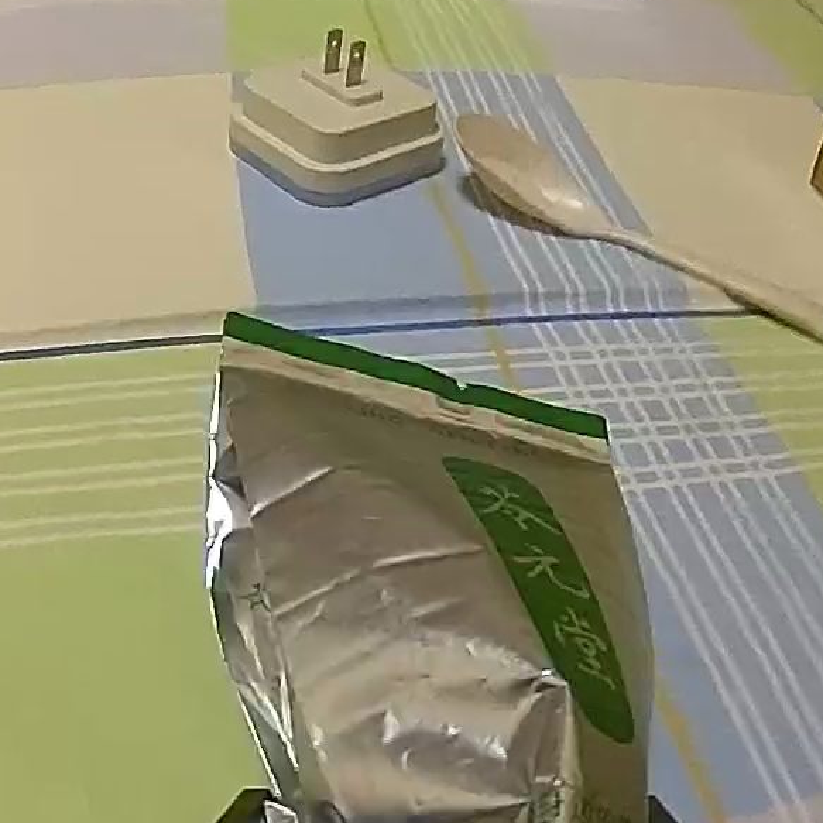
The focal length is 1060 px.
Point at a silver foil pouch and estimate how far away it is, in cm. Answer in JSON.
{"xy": [422, 571], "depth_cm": 14.6}
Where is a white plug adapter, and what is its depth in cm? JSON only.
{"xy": [345, 130], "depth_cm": 33.5}
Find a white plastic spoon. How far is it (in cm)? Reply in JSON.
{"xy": [517, 168], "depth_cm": 35.7}
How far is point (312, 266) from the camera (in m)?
0.33
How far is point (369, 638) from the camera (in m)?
0.14
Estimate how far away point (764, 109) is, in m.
0.47
